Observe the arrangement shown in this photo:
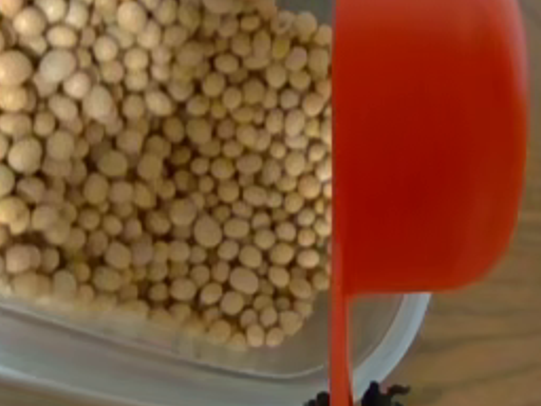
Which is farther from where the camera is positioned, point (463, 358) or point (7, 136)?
point (463, 358)

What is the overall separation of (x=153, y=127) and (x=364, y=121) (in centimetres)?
10.4

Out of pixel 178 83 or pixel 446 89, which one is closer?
pixel 446 89

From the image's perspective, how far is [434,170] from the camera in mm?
91

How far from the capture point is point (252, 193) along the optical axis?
0.198 m

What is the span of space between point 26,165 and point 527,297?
9.64 inches

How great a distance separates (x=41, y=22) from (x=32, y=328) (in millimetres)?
64

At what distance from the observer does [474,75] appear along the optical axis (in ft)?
0.296

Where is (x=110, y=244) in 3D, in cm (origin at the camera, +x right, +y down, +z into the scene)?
(-3.9, 1.0, 17.6)

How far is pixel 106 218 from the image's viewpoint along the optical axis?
0.175 m

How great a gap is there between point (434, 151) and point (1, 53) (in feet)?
0.317

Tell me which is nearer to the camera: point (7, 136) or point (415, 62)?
point (415, 62)

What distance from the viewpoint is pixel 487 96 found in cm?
9.1

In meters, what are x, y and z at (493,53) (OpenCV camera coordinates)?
(0.030, -0.020, 0.091)

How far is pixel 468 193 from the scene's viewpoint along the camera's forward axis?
3.62 inches

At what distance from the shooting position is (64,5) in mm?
153

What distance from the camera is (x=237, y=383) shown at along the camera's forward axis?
162mm

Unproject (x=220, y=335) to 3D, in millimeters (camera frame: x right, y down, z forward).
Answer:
(-13, 36, 189)

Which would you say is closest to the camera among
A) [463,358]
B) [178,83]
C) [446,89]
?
[446,89]

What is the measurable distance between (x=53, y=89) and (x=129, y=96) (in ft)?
0.074

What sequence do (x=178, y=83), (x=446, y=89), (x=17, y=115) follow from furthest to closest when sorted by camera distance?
(x=178, y=83) > (x=17, y=115) > (x=446, y=89)

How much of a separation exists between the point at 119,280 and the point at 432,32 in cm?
11.3

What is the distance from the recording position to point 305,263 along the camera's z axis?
0.660 feet
